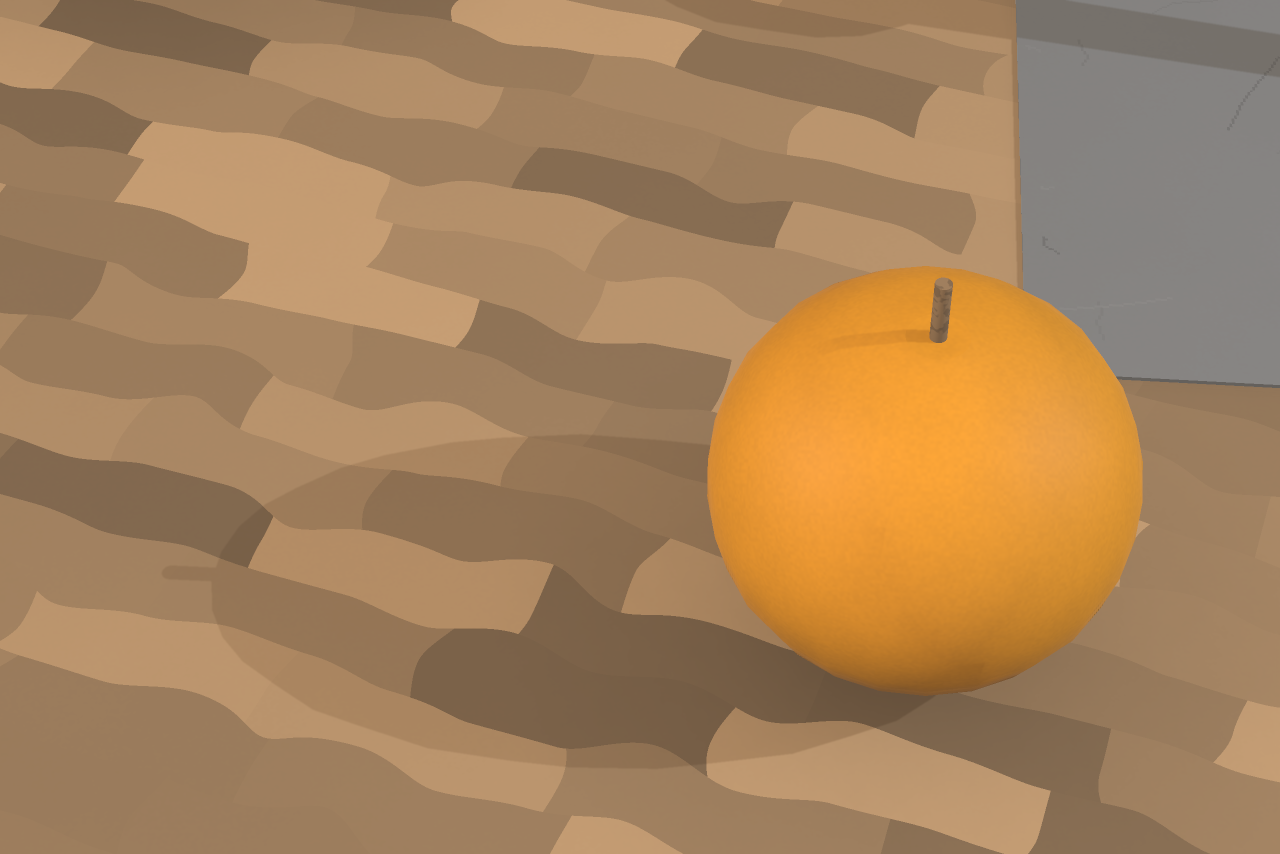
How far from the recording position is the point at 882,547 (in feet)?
1.194

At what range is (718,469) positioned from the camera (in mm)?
385

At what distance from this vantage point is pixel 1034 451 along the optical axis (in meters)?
0.364

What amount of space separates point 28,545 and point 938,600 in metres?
0.150

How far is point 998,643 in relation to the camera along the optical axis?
37.2cm

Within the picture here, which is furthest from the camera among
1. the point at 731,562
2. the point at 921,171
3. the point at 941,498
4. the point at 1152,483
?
the point at 921,171

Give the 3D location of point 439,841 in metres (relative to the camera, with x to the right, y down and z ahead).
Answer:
(-0.029, 0.060, 0.384)

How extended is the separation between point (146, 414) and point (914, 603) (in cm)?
14.5

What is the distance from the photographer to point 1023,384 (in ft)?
1.207

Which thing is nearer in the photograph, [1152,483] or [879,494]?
[879,494]

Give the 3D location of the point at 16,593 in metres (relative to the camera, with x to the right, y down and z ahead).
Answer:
(-0.098, 0.026, 0.417)

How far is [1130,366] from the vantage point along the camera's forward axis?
0.449 meters

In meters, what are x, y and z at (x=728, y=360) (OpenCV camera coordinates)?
(0.015, -0.011, 0.452)

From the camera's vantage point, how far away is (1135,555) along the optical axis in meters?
0.421

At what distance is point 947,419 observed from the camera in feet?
1.193

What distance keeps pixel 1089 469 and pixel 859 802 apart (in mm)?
61

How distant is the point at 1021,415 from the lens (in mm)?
366

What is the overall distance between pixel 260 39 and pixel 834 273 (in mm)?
126

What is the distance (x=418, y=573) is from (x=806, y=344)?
3.15 inches

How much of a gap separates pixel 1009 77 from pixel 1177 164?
0.038 metres

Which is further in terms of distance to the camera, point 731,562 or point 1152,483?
point 1152,483

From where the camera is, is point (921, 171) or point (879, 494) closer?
point (879, 494)

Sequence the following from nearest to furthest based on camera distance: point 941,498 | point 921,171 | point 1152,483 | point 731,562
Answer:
point 941,498
point 731,562
point 1152,483
point 921,171
